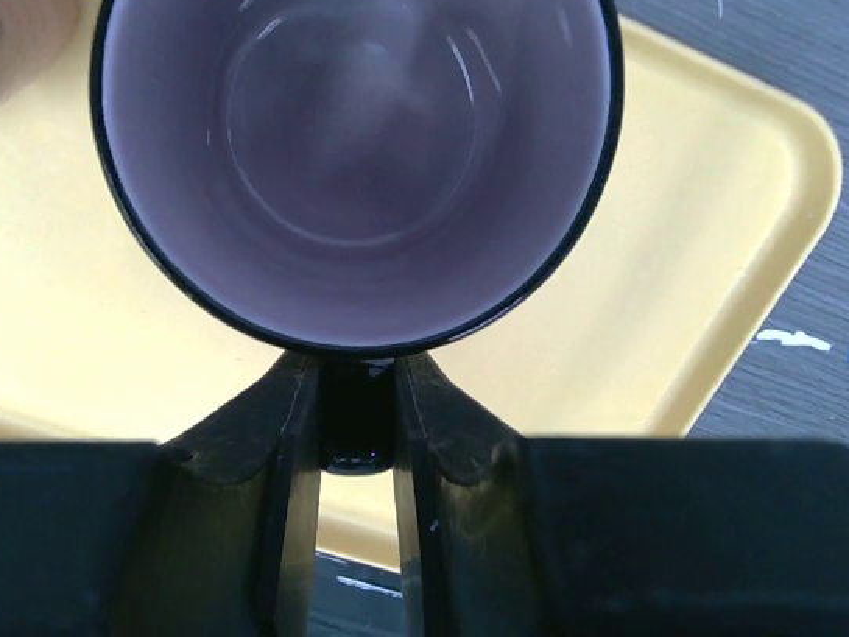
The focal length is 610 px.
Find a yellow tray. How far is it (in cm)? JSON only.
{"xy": [27, 318], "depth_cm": 21.9}
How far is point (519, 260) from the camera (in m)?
0.112
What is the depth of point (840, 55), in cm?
19.7
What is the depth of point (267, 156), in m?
0.158
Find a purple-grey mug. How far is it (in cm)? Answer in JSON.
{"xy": [355, 87], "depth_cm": 15.9}
